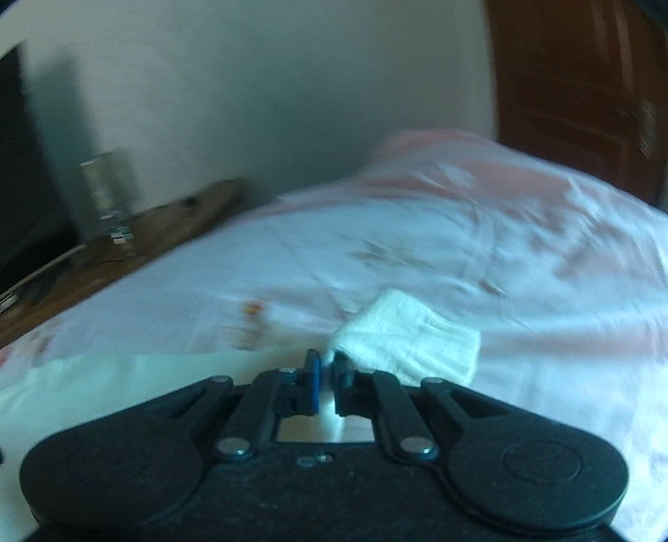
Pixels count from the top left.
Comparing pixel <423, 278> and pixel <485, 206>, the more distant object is pixel <485, 206>.
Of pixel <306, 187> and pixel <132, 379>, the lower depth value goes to pixel <132, 379>.
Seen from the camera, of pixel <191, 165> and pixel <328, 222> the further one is pixel <191, 165>.
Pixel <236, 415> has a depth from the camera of 2.6 inches.
